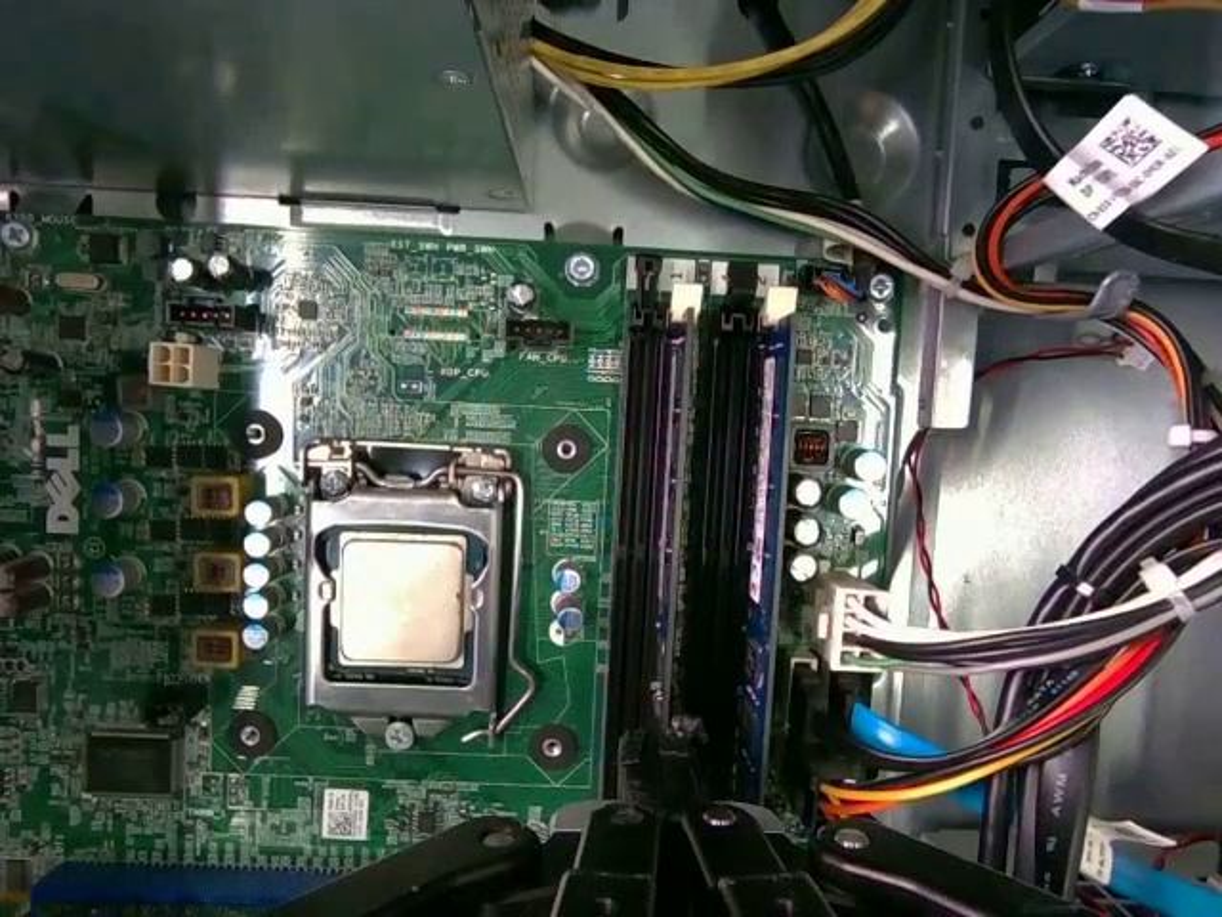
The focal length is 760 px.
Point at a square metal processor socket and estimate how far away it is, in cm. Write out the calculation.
Location: (401, 610)
Edge pixels: (399, 533), (399, 665)
Span in pixels = 665 − 533 = 132 px
Real span ≈ 3.2 cm
Depth = focal length × real span / span in pixels = 760 × 3.2 / 132 = 18.4 cm
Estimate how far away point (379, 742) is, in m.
0.19
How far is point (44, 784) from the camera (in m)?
0.19
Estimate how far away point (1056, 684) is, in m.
0.14
